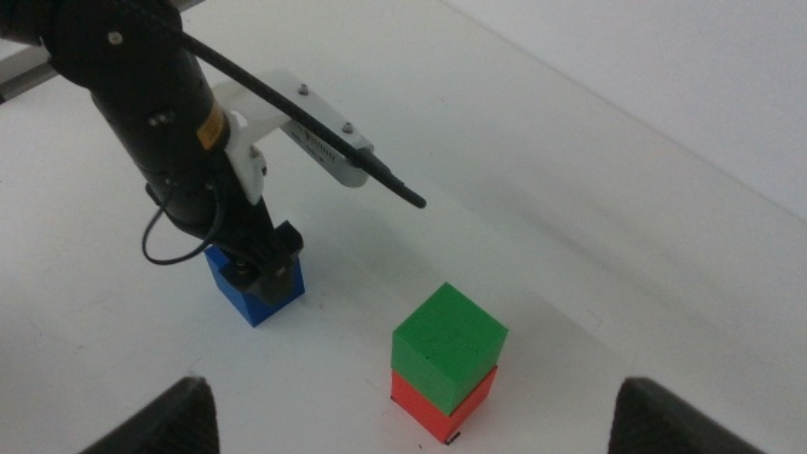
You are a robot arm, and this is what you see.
> how much do we shift the wrist sideways to center the fingers on the green cube located at (x=449, y=340)
right by 33 millimeters
> What's the range from the camera to the green cube located at (x=449, y=340)?
377 millimeters
